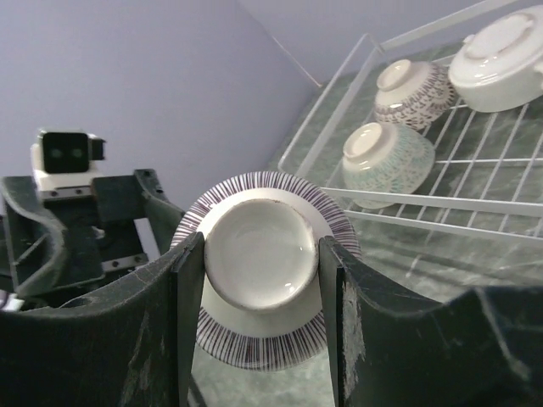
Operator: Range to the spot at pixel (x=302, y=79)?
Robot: 89.7 cm or so.
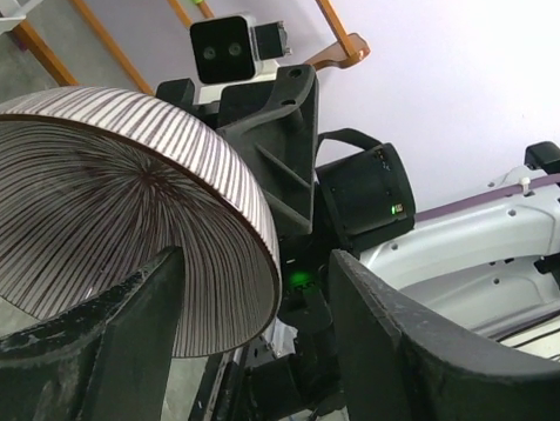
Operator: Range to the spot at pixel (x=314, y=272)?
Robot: 35.6 cm or so.
